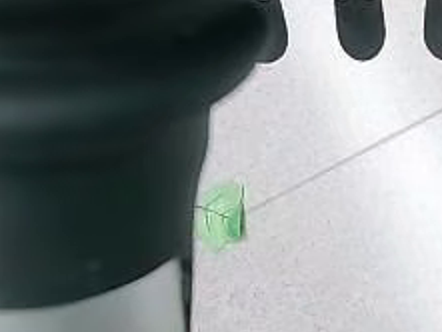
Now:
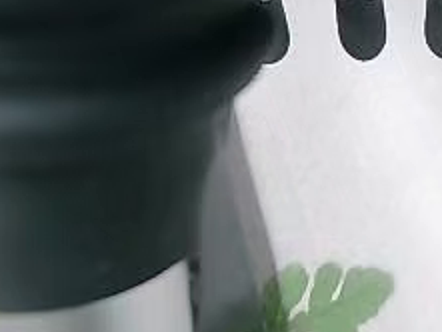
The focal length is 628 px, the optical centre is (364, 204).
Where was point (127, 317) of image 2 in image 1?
on the gripper
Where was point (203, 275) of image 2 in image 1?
hidden
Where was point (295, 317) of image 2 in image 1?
hidden
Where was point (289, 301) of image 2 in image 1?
hidden
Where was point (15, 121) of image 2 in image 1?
on the gripper
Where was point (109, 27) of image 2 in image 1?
on the gripper
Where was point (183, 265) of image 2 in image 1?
on the gripper
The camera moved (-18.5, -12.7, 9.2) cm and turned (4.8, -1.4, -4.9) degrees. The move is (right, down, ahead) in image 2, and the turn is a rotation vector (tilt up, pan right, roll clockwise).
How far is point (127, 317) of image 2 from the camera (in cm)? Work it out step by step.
Match in image 1: it moves with the camera, so can't triangulate
Depth by eye ≈ 6.9 cm
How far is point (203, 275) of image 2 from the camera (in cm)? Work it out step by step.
Match in image 1: hidden, so can't triangulate
Depth by eye ≈ 58.8 cm
